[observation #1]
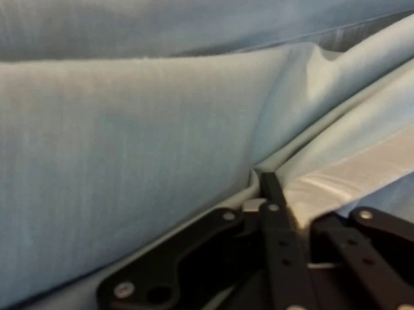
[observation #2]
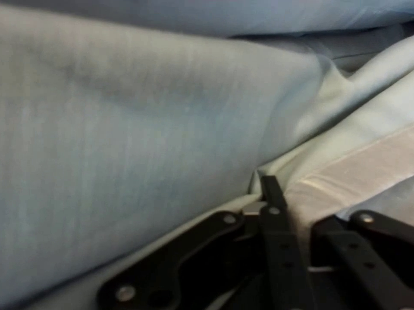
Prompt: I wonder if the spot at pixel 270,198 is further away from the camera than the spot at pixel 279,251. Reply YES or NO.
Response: YES

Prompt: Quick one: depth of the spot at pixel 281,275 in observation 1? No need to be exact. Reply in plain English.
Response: The camera sees the spot at pixel 281,275 in observation 1 at a depth of 8 centimetres.

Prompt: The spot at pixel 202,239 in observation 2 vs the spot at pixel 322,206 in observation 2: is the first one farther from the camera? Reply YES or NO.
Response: NO

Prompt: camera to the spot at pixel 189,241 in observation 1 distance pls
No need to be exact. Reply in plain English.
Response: In camera coordinates, the spot at pixel 189,241 in observation 1 has a depth of 10 centimetres.

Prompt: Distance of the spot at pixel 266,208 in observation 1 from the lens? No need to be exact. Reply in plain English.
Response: The spot at pixel 266,208 in observation 1 lies at roughly 12 centimetres from the camera.

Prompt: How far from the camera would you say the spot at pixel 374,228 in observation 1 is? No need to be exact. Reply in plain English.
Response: The spot at pixel 374,228 in observation 1 lies at roughly 11 centimetres from the camera.

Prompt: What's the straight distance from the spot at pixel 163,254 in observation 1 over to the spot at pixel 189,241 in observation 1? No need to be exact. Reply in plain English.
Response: The spot at pixel 163,254 in observation 1 and the spot at pixel 189,241 in observation 1 are 1 centimetre apart.

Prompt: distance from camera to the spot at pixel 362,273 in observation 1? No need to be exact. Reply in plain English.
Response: The camera sees the spot at pixel 362,273 in observation 1 at a depth of 8 centimetres.

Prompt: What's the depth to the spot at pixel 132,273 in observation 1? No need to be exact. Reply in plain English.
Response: Looking through the camera, the spot at pixel 132,273 in observation 1 is about 9 centimetres away.

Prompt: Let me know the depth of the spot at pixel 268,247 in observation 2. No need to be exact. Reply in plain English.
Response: The z-distance from the camera to the spot at pixel 268,247 in observation 2 is 9 centimetres.

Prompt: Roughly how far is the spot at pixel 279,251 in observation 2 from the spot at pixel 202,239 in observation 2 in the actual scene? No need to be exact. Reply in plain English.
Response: distance from the spot at pixel 279,251 in observation 2 to the spot at pixel 202,239 in observation 2 is roughly 3 centimetres

